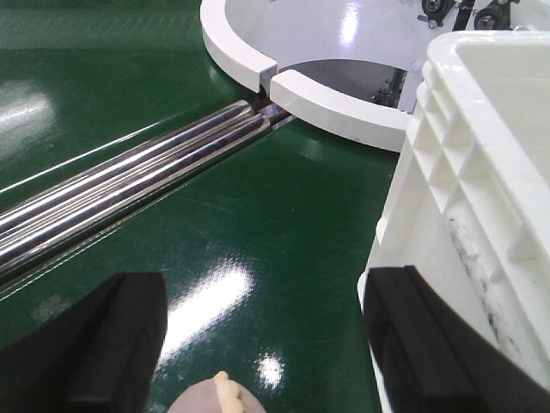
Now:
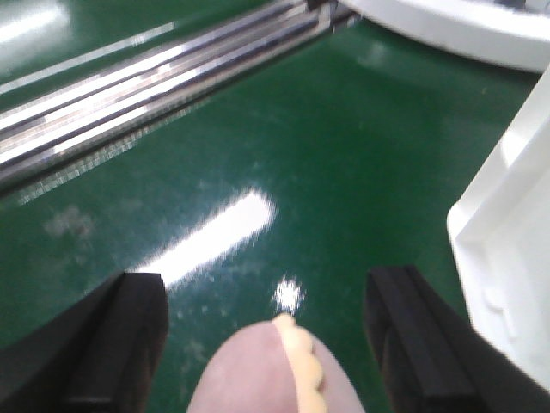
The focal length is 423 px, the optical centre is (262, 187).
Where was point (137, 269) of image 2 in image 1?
hidden
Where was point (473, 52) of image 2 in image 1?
[381, 144]
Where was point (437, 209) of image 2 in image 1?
[351, 277]
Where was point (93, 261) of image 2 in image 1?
hidden
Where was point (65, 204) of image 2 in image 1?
[49, 292]
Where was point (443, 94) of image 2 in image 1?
[359, 180]
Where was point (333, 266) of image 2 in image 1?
[270, 330]
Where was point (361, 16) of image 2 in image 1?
[295, 117]
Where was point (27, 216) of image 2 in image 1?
[18, 305]
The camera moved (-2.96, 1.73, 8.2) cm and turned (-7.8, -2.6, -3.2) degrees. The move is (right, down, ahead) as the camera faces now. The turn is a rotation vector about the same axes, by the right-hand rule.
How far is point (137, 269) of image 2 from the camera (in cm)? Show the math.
Match in image 1: hidden, so can't triangulate
Estimated depth: about 27.7 cm
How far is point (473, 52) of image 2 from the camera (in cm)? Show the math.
Match in image 1: (381, 144)
Lens distortion: small
Without the rotation = (381, 144) rotated by (7.8, 2.6, 3.2) degrees = (409, 91)
Disparity in x = 409 - 473 = -64 px
Pixels from centre = 409 - 262 = 147 px
Depth = (focal length * move right - pixels from centre * move ahead) / disparity = (423 * (-2.96) - 147 * 8.2) / (-64) = (-1252.08 - 1205.4) / (-64) = -2457.48 / (-64) = 38.4 cm
